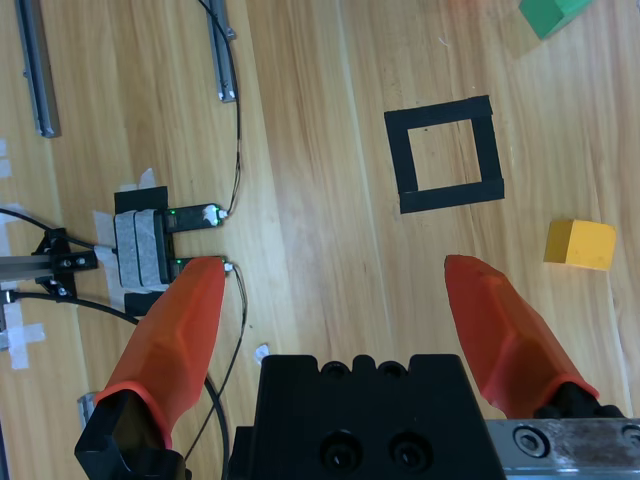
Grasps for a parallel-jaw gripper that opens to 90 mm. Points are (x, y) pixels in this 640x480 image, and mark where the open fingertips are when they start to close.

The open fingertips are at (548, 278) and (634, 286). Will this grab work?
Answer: No

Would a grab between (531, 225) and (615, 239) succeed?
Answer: Yes

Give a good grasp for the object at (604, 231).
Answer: [[538, 215], [601, 274]]

